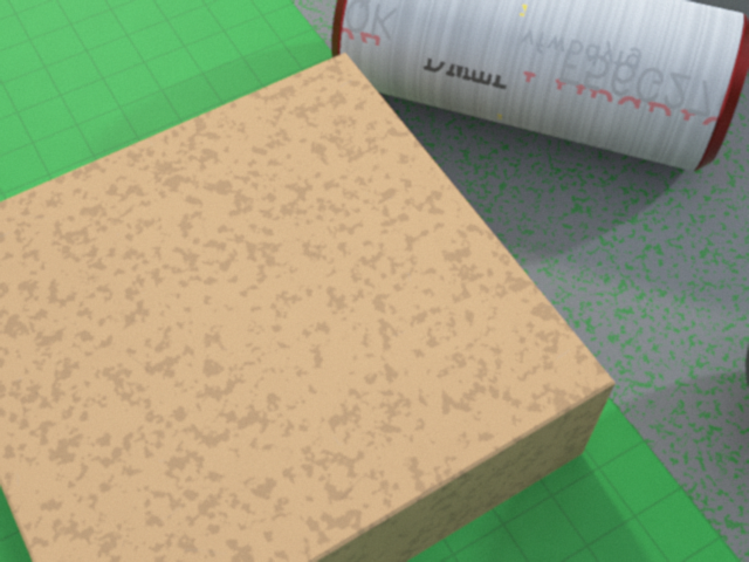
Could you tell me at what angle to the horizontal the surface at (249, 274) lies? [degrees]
0 deg

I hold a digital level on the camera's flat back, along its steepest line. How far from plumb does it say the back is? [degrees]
58 deg

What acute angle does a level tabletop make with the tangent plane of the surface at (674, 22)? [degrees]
3 deg

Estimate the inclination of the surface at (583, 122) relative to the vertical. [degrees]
1 deg

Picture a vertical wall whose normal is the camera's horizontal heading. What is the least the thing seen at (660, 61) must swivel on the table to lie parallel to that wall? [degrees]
19 deg

